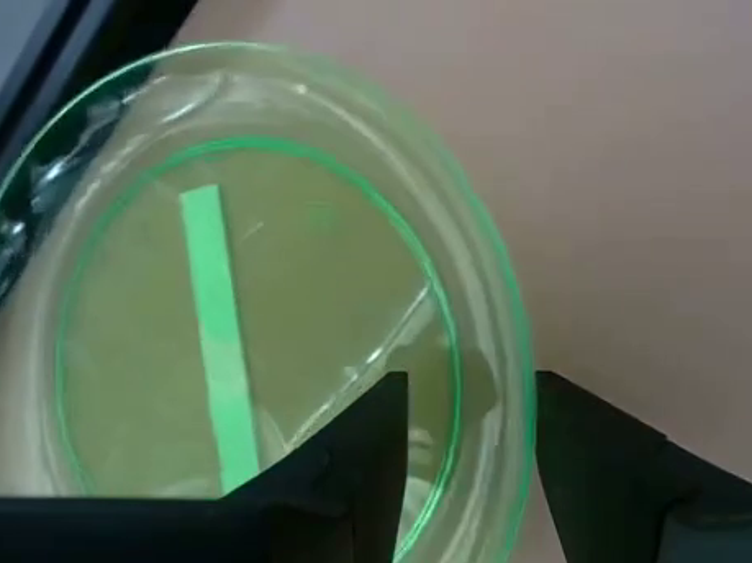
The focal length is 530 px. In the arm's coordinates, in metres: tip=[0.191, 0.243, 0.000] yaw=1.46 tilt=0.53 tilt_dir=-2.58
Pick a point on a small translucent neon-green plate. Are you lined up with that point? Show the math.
Small translucent neon-green plate: pixel (333, 270)
Spot straight below the gripper: (475, 389)
Error right in the picture: about -0.033 m
Error up in the picture: about 0.026 m
Picture right, in the arm's axes = (cos(yaw), sin(yaw)) = (cos(1.46), sin(1.46)) = (0.111, 0.994)
Picture up, in the arm's axes = (-sin(yaw), cos(yaw)) = (-0.994, 0.111)
Move = error right * picture right + error up * picture up = -0.033 * (0.111, 0.994) + 0.026 * (-0.994, 0.111) = (-0.030, -0.030) m
New position = tip + move = (0.191, 0.243) + (-0.030, -0.030) = (0.161, 0.213) m
Distance to move = sqrt((-0.030)^2 + (-0.030)^2) = 0.042 m
Lined up (within 0.02 m)? 0.042 >= 0.02, so no
